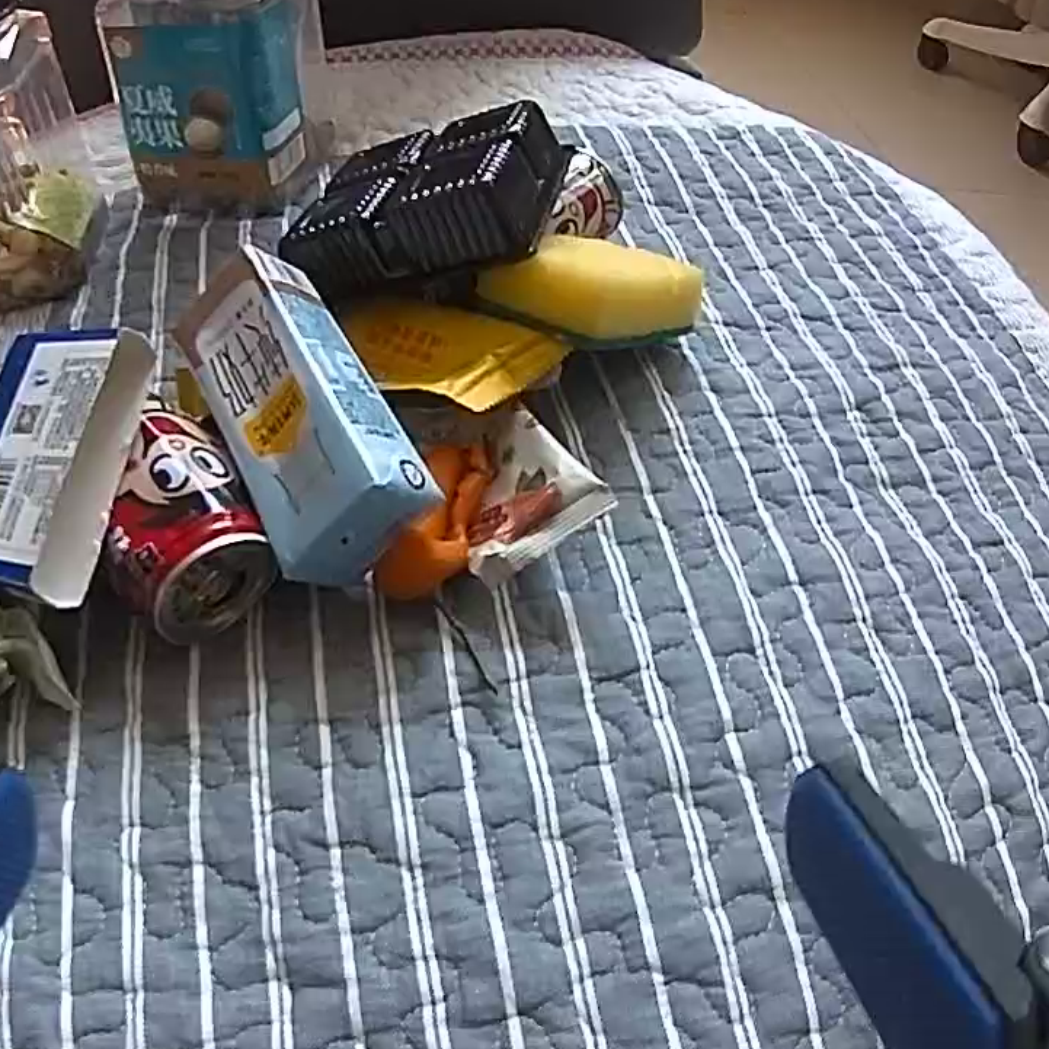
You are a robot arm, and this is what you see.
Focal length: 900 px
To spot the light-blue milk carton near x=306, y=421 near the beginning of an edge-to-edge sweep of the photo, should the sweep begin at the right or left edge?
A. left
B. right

A.

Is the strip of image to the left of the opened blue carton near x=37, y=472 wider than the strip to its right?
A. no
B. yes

A.

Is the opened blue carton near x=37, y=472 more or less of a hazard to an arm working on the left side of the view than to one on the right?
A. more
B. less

A.

